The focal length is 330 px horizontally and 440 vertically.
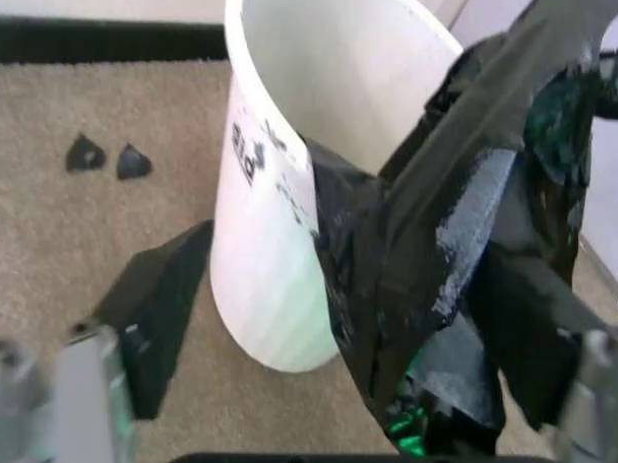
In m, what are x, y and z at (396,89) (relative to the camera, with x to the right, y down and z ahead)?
(0.103, -0.123, 0.384)

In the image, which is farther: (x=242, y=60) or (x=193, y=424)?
(x=193, y=424)

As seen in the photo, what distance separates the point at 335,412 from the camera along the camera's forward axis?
0.399 m

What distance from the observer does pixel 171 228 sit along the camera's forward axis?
1.386ft

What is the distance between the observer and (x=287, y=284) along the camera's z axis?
0.894 ft

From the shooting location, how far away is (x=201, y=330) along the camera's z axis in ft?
1.248

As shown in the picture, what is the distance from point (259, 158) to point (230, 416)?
23.6cm

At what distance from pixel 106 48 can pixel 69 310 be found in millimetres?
311

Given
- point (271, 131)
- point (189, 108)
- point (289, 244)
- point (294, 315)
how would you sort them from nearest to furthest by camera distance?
point (271, 131), point (289, 244), point (294, 315), point (189, 108)

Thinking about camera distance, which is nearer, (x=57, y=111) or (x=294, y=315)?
(x=294, y=315)

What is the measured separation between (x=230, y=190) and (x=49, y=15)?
0.368 metres

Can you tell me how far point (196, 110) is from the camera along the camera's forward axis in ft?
1.737

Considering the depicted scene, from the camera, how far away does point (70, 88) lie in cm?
45.4

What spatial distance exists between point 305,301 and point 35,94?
0.430 meters

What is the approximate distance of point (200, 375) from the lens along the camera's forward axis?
359 millimetres

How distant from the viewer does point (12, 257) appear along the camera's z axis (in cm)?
33.8

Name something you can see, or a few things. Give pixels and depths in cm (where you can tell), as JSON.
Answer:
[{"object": "garbage bag", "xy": [456, 255]}, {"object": "trash bin", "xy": [285, 203], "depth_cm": 21.6}]

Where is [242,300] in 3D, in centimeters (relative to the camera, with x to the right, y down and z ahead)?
(-6.6, 5.2, 32.9)
